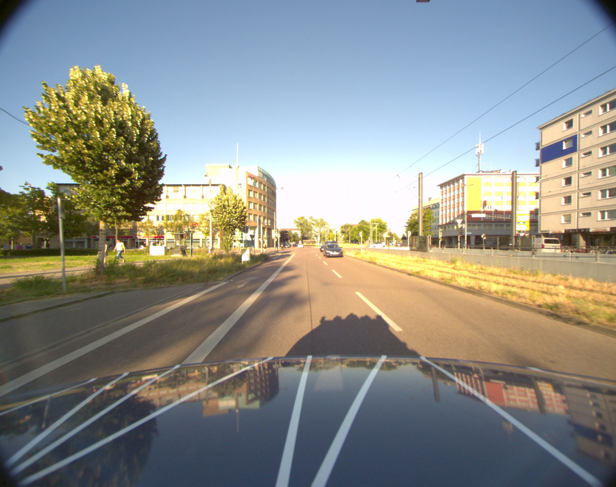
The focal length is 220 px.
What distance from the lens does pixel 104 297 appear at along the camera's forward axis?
691cm

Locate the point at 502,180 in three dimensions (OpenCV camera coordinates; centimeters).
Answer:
(5923, -1896, 6631)

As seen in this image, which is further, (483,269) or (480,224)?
(480,224)

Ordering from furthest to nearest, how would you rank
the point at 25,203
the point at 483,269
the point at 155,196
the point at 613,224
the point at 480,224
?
1. the point at 480,224
2. the point at 25,203
3. the point at 613,224
4. the point at 483,269
5. the point at 155,196

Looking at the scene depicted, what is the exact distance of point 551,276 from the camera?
8.25 metres

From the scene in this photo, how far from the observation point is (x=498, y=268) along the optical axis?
10.2 m

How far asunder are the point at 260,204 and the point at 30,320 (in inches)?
2638

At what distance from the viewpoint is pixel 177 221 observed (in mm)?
63507

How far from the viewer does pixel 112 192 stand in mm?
7941

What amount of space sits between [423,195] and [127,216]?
1917cm

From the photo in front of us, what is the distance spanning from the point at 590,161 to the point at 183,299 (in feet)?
165

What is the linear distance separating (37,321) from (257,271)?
30.4 feet

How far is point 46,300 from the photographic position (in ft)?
20.5

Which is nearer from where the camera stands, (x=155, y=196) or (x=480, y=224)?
(x=155, y=196)

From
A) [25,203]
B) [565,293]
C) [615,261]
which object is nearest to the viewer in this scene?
[565,293]

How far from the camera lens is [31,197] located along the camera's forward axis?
33.1 meters

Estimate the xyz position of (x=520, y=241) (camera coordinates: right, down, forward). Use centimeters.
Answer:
(1721, -17, 1759)

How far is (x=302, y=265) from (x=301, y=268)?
4.39 ft

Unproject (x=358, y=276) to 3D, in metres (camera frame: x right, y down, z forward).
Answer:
(2.49, 1.60, 10.70)

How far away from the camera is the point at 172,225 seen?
6128 cm

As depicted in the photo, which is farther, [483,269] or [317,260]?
[317,260]

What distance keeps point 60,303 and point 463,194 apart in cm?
8424

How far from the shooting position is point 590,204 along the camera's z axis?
98.0ft
